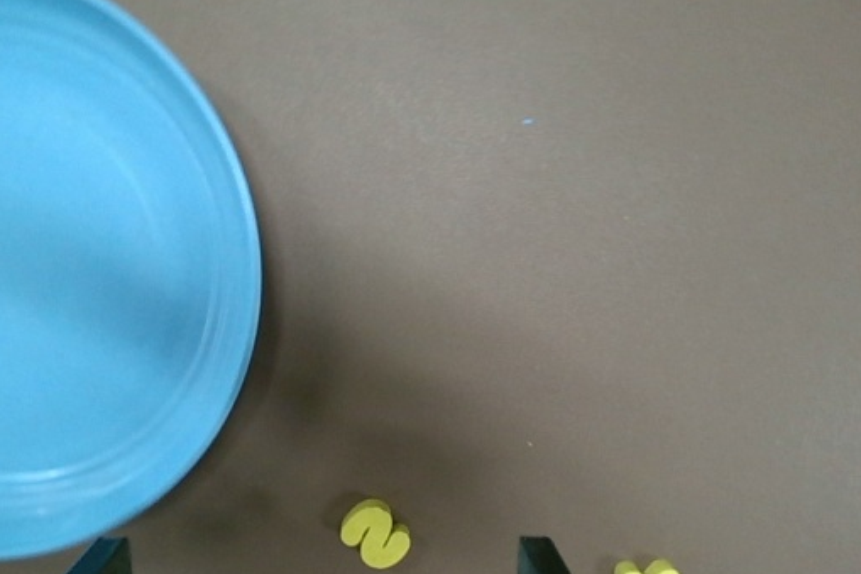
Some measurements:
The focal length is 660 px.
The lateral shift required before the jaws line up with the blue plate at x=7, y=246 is 117 mm left.
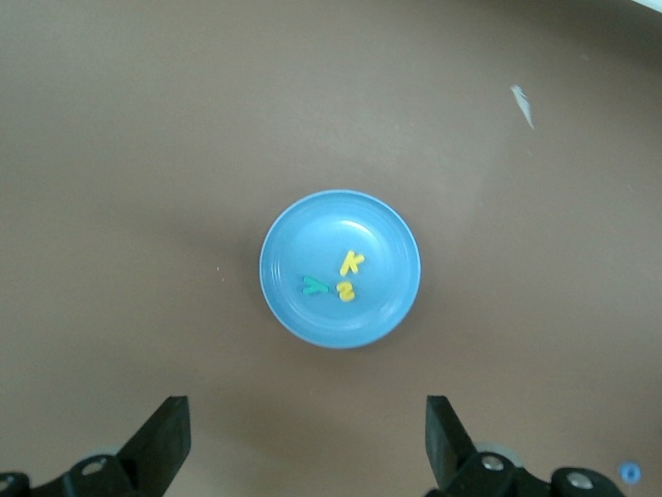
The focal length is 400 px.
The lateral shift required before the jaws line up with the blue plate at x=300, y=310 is 34 mm left.
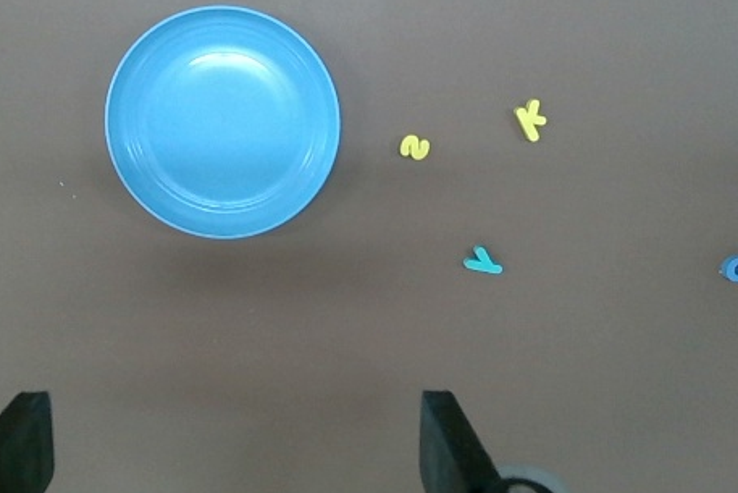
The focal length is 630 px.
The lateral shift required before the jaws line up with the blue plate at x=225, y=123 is 36 mm left.
